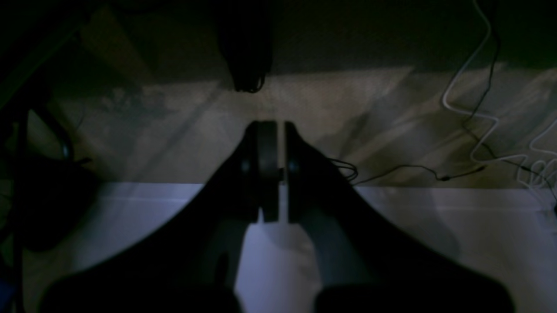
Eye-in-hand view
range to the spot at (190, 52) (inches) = 25.9
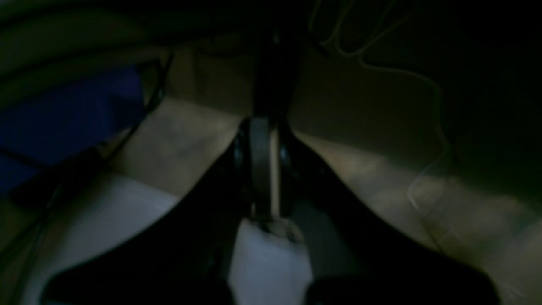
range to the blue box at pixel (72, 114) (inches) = 6.5
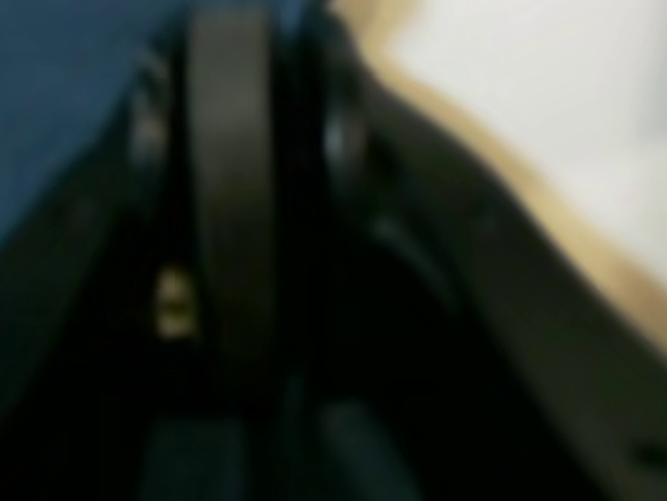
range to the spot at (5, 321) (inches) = 2.8
